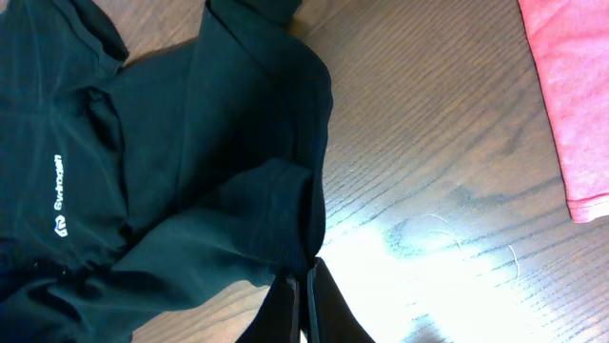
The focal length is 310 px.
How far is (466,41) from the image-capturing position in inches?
9.60

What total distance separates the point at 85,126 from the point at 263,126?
0.622ft

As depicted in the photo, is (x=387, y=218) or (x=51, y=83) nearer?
(x=387, y=218)

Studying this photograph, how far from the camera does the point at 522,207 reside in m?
0.26

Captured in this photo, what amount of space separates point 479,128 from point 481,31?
7.5 centimetres

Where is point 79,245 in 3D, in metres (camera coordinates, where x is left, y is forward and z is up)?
(0.250, 0.345, -0.085)

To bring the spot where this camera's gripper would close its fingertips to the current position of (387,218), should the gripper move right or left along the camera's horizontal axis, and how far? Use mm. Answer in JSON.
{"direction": "right", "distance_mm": 79}

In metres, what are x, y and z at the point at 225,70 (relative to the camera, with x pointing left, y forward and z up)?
(0.066, 0.267, 0.086)

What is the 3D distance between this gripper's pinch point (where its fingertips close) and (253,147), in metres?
0.20

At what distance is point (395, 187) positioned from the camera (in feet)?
0.91

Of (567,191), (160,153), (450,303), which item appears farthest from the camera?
(160,153)

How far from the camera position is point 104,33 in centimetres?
29.8

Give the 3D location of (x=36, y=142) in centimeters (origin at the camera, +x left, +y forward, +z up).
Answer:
(28.7, 33.1, 3.0)

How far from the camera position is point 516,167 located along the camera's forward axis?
0.25m

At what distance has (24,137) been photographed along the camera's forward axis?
0.33 meters

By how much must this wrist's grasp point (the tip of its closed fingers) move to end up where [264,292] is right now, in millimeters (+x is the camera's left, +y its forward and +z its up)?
(39, 226, -92)

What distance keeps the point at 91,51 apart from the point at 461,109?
34.7cm

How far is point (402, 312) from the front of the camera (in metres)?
0.30

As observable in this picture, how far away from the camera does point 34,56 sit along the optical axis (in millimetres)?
311

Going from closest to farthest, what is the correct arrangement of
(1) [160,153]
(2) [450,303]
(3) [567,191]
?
(3) [567,191] → (2) [450,303] → (1) [160,153]

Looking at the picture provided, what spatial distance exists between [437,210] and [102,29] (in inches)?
14.14

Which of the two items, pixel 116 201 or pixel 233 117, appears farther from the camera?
pixel 116 201

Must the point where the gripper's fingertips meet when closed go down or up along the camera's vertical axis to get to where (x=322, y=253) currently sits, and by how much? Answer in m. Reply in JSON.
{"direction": "down", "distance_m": 0.046}

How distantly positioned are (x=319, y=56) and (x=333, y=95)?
36 mm

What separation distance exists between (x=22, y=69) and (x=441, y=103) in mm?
411

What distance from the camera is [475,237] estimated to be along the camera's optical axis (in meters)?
0.27
